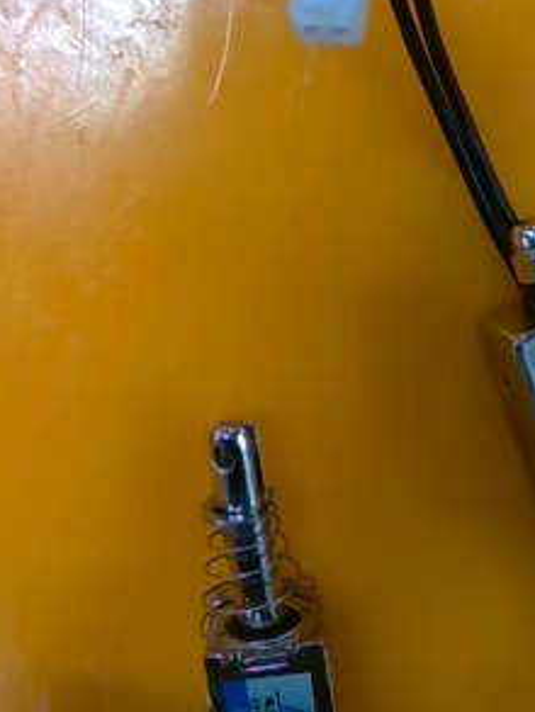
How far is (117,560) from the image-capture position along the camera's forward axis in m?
0.118

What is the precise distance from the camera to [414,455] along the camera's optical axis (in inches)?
4.57

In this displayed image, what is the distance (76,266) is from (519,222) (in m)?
0.051

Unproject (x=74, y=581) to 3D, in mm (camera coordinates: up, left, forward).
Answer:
(-28, 24, 118)

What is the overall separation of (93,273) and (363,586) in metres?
0.051

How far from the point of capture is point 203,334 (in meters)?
0.112

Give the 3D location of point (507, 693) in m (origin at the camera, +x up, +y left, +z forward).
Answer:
(-0.043, -0.030, 0.123)

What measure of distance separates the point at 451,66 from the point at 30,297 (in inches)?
2.15

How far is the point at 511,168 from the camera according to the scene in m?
0.109

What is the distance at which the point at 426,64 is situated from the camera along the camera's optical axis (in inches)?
4.04

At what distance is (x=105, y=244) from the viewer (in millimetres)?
109

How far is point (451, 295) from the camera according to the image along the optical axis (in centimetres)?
11.2

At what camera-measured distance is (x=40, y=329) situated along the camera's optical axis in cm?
11.1

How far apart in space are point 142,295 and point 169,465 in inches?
0.82

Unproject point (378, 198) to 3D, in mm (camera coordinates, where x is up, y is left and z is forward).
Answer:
(18, -13, 109)

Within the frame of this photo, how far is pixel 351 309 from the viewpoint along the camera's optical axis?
0.367 ft

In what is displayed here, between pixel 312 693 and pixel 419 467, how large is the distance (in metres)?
0.029
